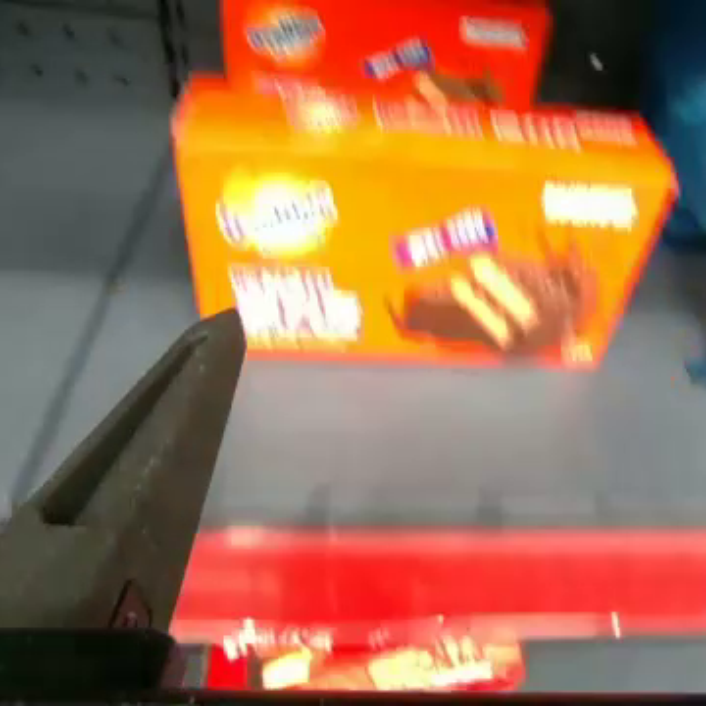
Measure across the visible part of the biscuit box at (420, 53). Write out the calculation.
Actual size ≈ 19.7 cm
Endpoints: (226, 53), (542, 53)
Size in the image = 542 − 226 = 316 px
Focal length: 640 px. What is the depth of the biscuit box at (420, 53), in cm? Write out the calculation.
Distance from the camera = focal length × actual size / size in the image = 640 × 19.7 / 316 = 39.9 cm
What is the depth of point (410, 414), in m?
0.28
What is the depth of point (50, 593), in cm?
6.5
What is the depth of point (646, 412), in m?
0.29
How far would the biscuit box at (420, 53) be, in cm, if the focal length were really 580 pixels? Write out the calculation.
Distance from the camera = focal length × actual size / size in the image = 580 × 19.7 / 316 = 36.2 cm
